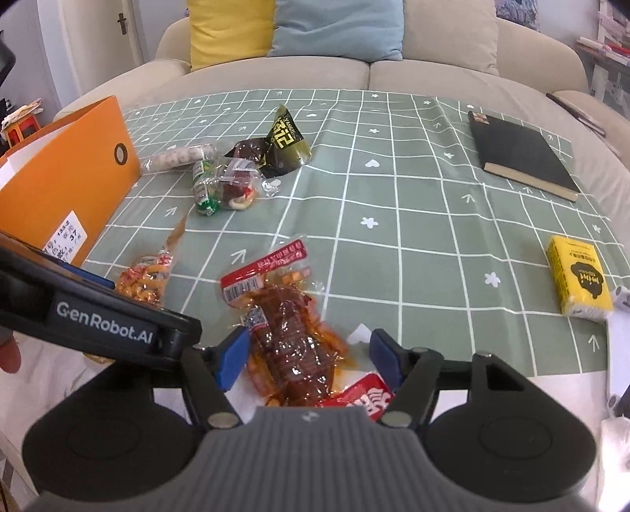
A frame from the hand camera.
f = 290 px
Input: What is the distance between the camera and point (116,263)? Answer in a sentence.
Output: The scene depth at point (116,263) is 22 centimetres.
Input: what depth is point (101,262) at
Answer in a sentence.
Output: The scene depth at point (101,262) is 23 centimetres.
Input: Point (90,153) is how far from the camera? Answer in a sentence.
Output: Point (90,153) appears at a camera distance of 23 centimetres.
Input: Roughly how far is point (324,318) from point (101,262) in the actual scene? Answer in a sentence.
Output: As the crow flies, point (324,318) to point (101,262) is 21 centimetres.
